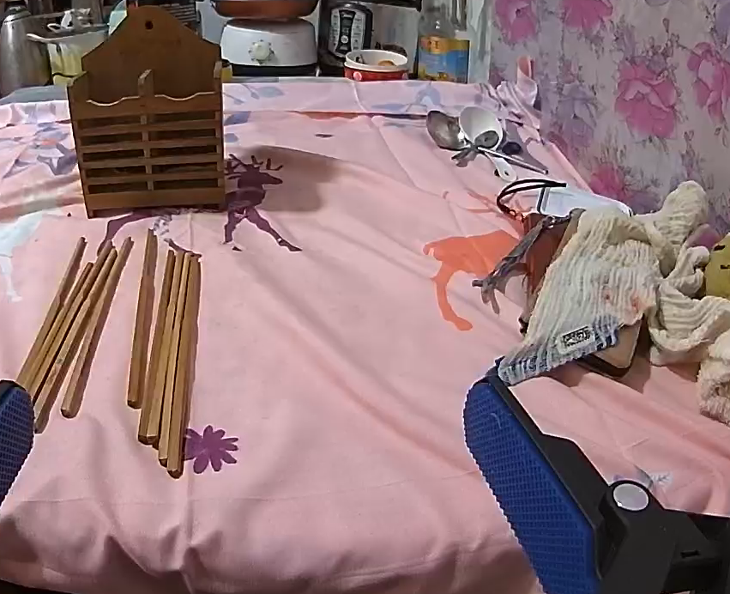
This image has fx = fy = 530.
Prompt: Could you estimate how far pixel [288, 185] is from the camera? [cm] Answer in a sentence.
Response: Relative to the camera, pixel [288, 185] sits at a depth of 53.5 centimeters.

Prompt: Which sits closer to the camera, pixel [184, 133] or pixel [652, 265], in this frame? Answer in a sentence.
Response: When pixel [184, 133] and pixel [652, 265] are compared by distance to the camera, the closer is pixel [652, 265].

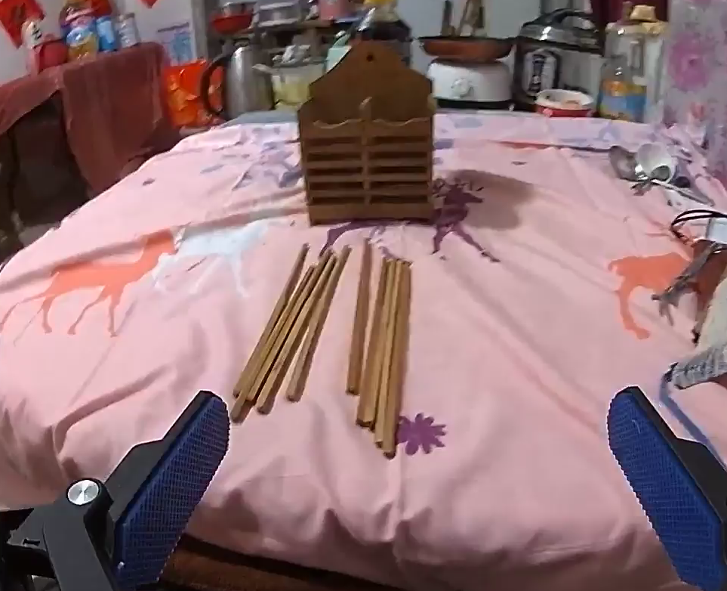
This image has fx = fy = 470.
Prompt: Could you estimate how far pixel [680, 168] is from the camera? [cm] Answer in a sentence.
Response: Relative to the camera, pixel [680, 168] sits at a depth of 58.6 centimeters.

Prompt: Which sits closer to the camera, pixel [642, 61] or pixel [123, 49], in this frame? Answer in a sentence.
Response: When pixel [642, 61] and pixel [123, 49] are compared by distance to the camera, the closer is pixel [642, 61].

